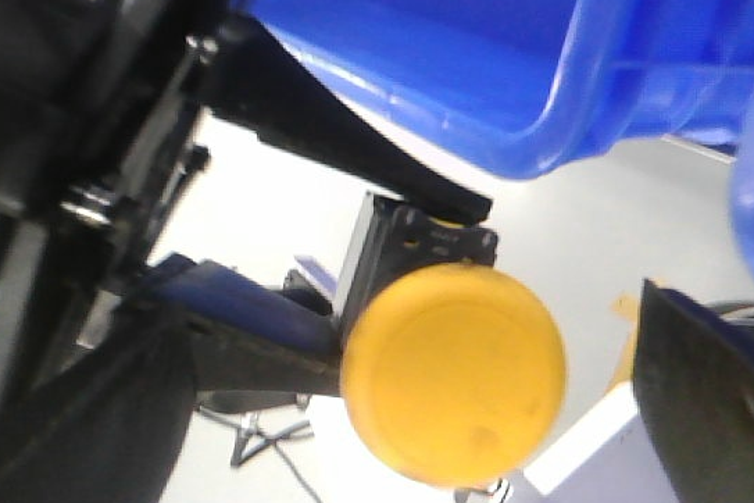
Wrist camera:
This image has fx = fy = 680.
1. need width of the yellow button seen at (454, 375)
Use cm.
Roughly 4 cm.
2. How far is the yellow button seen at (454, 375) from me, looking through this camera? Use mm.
Roughly 119 mm.
